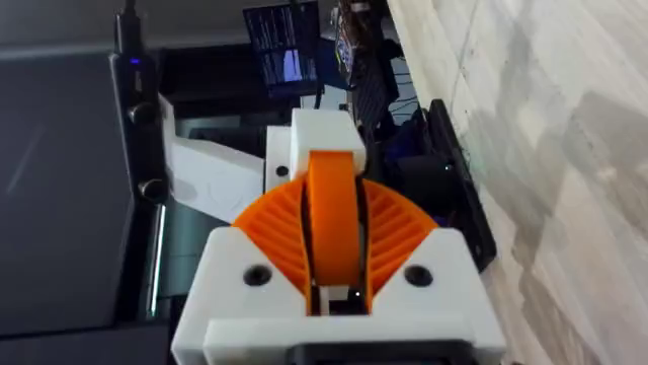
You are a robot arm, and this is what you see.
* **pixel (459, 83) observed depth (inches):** 15.7
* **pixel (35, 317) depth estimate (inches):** 81.4
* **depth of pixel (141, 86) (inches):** 12.1
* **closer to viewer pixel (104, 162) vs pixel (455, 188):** pixel (455, 188)
